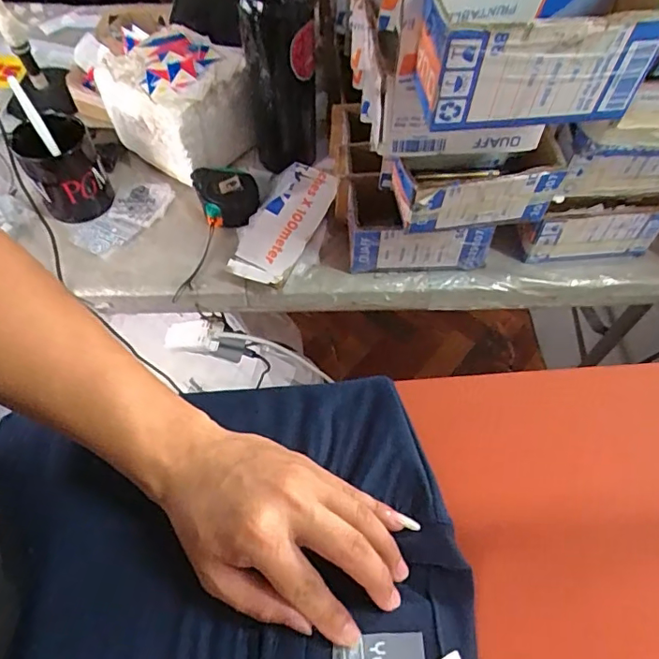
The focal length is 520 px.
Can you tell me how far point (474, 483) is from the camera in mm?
357

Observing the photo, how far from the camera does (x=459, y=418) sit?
38.1 centimetres

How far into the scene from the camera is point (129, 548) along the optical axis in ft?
1.10

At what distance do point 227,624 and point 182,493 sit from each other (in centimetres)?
8.1

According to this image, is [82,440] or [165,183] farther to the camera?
[165,183]

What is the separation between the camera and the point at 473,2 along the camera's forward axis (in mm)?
360

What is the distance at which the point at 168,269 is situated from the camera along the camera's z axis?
0.62 meters

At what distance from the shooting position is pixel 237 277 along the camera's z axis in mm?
595

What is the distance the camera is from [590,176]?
0.54m

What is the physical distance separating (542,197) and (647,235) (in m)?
0.17

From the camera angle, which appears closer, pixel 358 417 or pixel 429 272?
pixel 358 417

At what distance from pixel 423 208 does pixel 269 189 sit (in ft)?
0.81

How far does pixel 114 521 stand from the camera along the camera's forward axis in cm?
34.4

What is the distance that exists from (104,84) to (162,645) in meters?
0.63

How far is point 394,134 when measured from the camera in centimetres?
47.1

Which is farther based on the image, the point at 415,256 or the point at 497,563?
the point at 415,256

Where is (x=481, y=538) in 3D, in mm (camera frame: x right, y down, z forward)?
(101, 138, 340)

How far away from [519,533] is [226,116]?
1.946ft

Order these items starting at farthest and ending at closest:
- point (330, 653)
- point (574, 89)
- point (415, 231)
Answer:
point (415, 231) > point (574, 89) > point (330, 653)

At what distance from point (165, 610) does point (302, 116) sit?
1.907ft

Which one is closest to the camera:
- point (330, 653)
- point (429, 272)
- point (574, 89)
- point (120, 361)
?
point (330, 653)

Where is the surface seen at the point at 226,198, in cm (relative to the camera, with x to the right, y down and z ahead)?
(-12.1, -15.5, 62.8)

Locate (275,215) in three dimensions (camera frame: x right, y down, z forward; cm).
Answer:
(-6.5, -13.8, 63.8)
